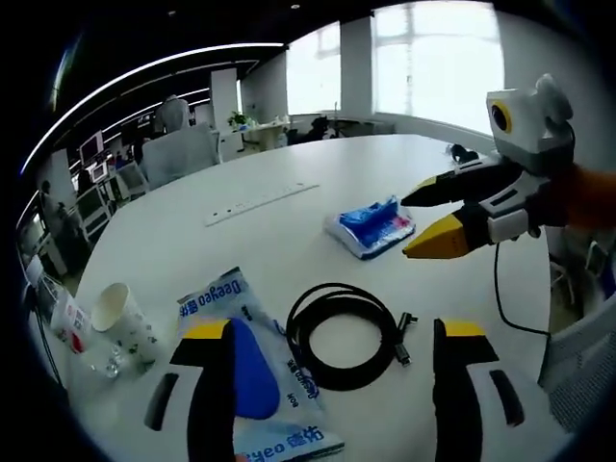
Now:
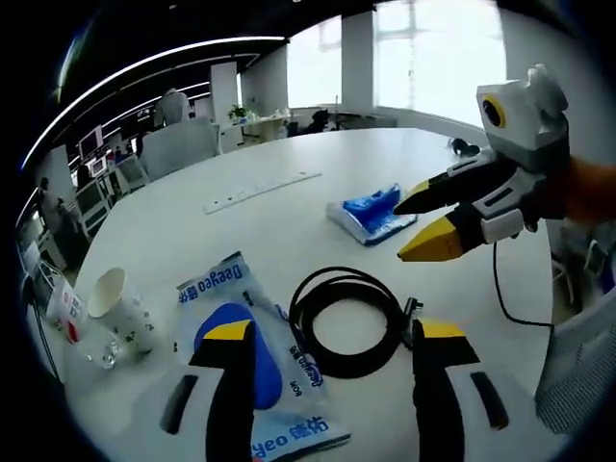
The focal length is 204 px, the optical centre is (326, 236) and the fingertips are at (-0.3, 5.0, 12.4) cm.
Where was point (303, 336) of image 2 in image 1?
[300, 351]
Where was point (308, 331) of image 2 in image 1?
[305, 346]
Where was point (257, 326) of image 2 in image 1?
[256, 340]
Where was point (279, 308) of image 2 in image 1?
[277, 323]
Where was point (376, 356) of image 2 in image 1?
[370, 369]
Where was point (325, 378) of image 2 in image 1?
[321, 390]
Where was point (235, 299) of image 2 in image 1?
[234, 314]
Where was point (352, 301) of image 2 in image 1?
[348, 316]
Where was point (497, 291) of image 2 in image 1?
[496, 296]
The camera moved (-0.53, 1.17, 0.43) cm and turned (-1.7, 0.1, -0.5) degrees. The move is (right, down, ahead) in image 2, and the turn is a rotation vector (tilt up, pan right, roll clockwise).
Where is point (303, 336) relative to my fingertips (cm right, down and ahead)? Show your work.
In image 1: (300, 351)
Lens distortion: too large to triangulate
Estimated depth ≈ 16.4 cm
Right of the camera ≈ -2.0 cm
Down from the camera ≈ 8.8 cm
From the fingertips = (right, down, depth) - fingertips = (-2.0, 8.8, 16.4) - (-0.3, 5.0, 12.4) = (-1.7, 3.8, 4.0) cm
Between the fingers? no
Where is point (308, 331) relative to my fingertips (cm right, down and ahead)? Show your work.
In image 1: (305, 346)
Lens distortion: too large to triangulate
Estimated depth ≈ 17.3 cm
Right of the camera ≈ -1.7 cm
Down from the camera ≈ 8.7 cm
From the fingertips = (right, down, depth) - fingertips = (-1.7, 8.7, 17.3) - (-0.3, 5.0, 12.4) = (-1.4, 3.7, 4.9) cm
Between the fingers? no
